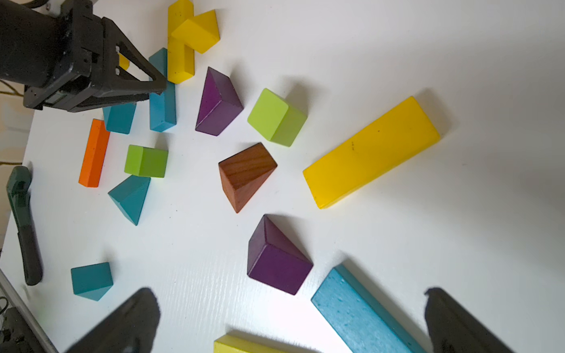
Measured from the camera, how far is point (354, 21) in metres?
0.204

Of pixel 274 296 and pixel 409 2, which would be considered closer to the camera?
pixel 409 2

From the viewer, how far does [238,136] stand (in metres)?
0.258

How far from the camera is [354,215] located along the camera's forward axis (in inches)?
7.72

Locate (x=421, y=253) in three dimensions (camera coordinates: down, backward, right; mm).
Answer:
(44, -174, 87)

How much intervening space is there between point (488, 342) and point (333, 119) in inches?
6.23

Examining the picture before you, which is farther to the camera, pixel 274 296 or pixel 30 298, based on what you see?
pixel 30 298

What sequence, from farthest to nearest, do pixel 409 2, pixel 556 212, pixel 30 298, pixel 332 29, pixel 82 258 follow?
pixel 30 298
pixel 82 258
pixel 332 29
pixel 409 2
pixel 556 212

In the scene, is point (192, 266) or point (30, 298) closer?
point (192, 266)

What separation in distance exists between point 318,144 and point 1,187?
76.7cm

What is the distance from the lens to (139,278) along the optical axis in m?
0.318

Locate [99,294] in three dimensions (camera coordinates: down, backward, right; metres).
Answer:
(0.132, -0.347, -0.222)

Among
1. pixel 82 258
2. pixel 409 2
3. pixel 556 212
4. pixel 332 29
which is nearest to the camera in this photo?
pixel 556 212

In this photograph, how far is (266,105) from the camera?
0.205m

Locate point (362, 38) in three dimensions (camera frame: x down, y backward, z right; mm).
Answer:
(-99, -200, 62)

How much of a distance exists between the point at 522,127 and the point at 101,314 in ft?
1.467

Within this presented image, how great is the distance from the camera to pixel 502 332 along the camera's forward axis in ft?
0.500

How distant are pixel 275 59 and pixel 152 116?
0.532 ft

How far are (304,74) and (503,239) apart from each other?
6.67 inches

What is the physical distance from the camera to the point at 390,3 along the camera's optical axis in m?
0.190

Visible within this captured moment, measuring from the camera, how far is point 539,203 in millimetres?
145

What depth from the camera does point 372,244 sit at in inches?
7.44

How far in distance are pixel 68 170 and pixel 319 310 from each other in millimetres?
450
